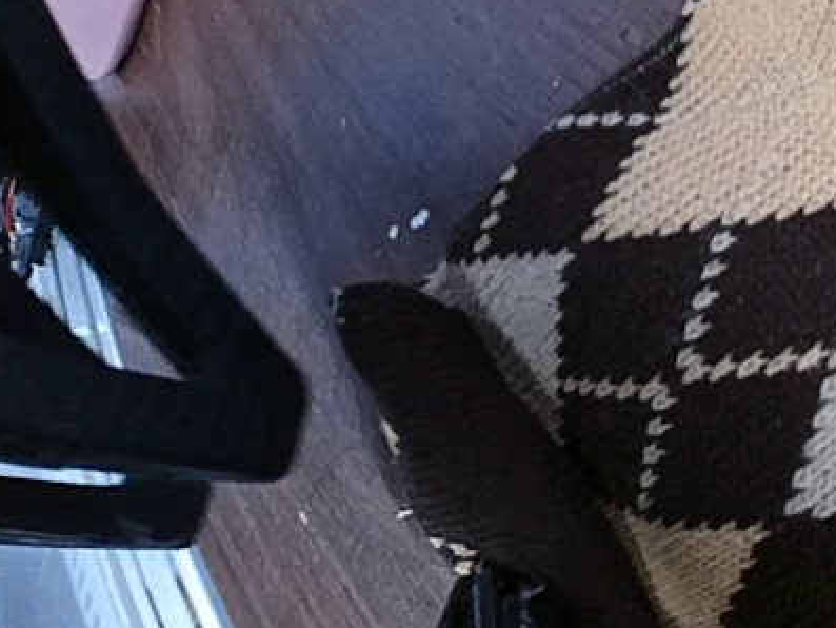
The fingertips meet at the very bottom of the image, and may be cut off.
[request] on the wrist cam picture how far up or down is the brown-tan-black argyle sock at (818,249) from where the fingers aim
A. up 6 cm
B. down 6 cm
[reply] A.
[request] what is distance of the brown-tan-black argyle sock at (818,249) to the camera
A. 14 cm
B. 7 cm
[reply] B.
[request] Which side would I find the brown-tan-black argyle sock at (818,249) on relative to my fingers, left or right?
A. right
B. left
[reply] A.
